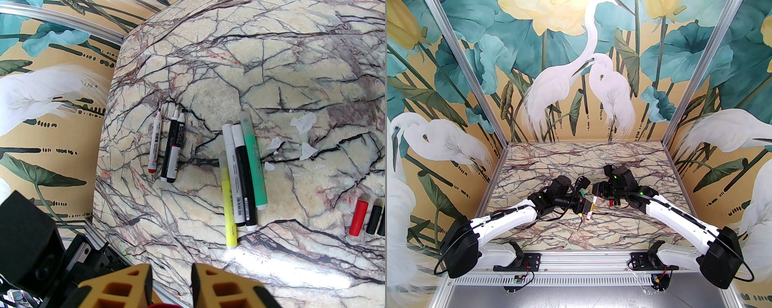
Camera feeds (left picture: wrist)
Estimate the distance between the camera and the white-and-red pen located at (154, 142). I'd say 15.6 in.
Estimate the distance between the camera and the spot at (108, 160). I'd say 22.5 in.
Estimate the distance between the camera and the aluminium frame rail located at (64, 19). I'd say 20.7 in.
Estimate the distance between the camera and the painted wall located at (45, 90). I'd say 21.8 in.
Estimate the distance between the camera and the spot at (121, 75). I'd say 23.4 in.
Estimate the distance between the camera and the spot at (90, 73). I'd say 25.9 in.
